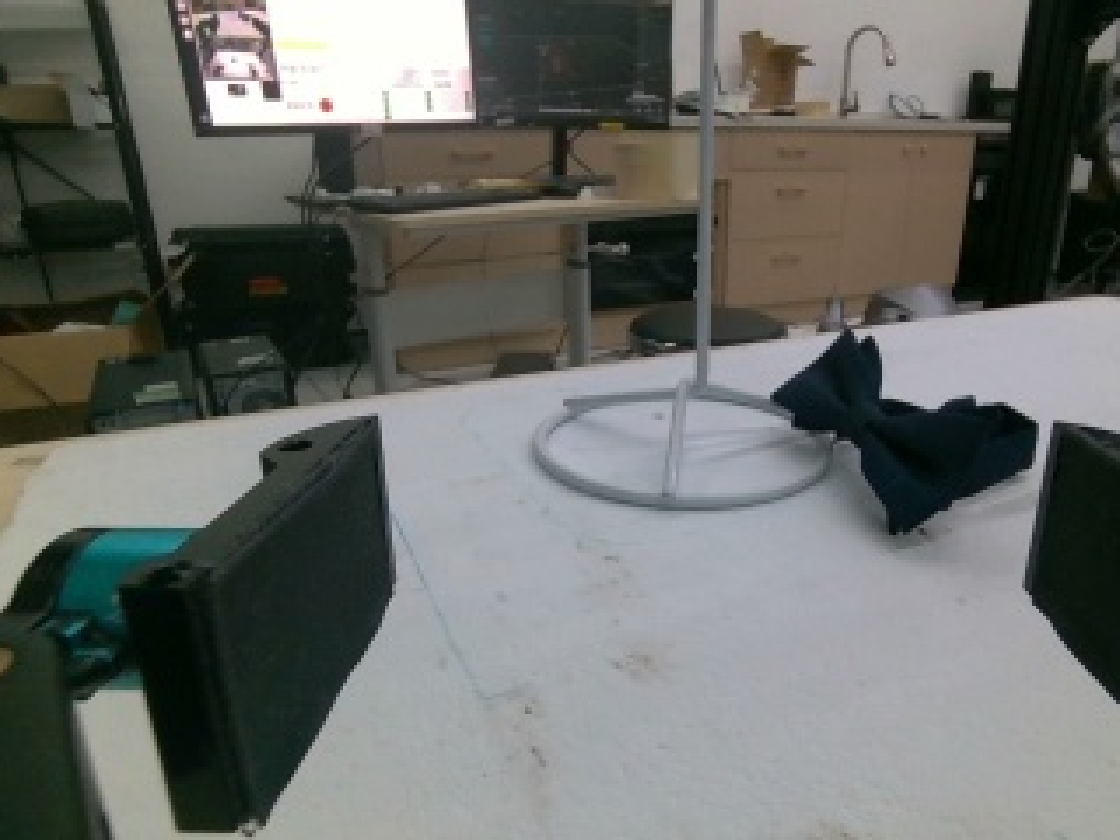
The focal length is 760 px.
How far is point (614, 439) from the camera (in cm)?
36.4
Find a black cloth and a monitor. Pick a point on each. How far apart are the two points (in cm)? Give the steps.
Black cloth: at (939, 453), depth ≈ 26.9 cm
Monitor: at (575, 71), depth ≈ 188.7 cm
Gap across the image ≈ 91.4 cm
Depth gap = 188.7 - 26.9 = 161.8 cm
Straight-line distance = √(gap across the image² + depth gap²) = √(91.4² + 161.8²) = 185.8 cm
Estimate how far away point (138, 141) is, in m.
2.553
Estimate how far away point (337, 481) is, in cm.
8.3
